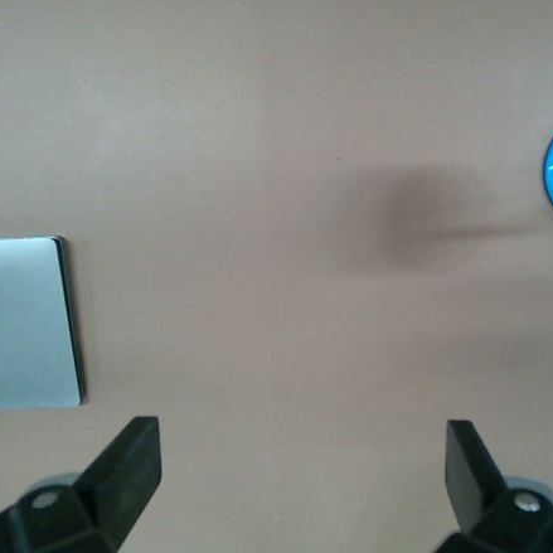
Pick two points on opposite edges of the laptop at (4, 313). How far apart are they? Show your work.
True size ≈ 21.0 cm
Edges: (2, 239), (7, 408)
Size in pixels = sqrt((7 - 2)^2 + (408 - 239)^2) = 169 px
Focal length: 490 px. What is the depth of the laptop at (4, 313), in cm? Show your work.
Distance = focal length * true size / size in pixels = 490 * 21.0 / 169 = 60.9 cm
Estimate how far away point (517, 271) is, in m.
0.58
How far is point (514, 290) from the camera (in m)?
0.59
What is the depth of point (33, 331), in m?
0.58
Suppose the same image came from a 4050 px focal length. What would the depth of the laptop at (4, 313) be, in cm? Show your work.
Distance = focal length * true size / size in pixels = 4050 * 21.0 / 169 = 503.3 cm
